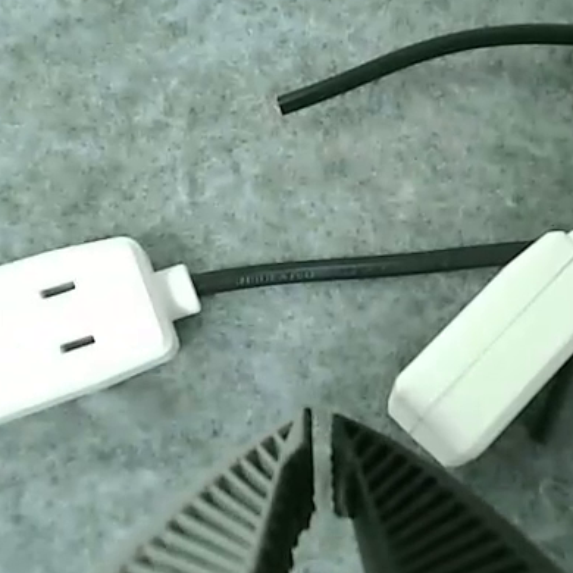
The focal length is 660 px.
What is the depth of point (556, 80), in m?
0.164
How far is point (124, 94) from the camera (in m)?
0.164
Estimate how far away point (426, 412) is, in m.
0.125
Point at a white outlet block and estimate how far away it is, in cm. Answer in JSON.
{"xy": [37, 334], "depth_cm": 13.6}
